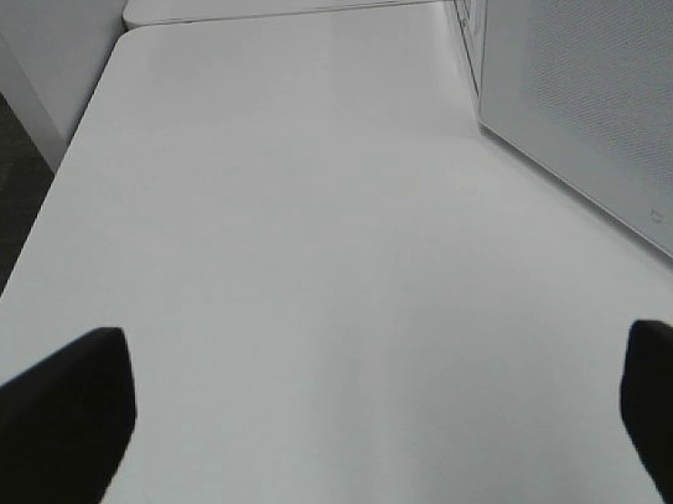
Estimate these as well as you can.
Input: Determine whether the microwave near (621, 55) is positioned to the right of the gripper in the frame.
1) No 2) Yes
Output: 2) Yes
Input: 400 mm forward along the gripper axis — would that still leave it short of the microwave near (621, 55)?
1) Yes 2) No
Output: 2) No
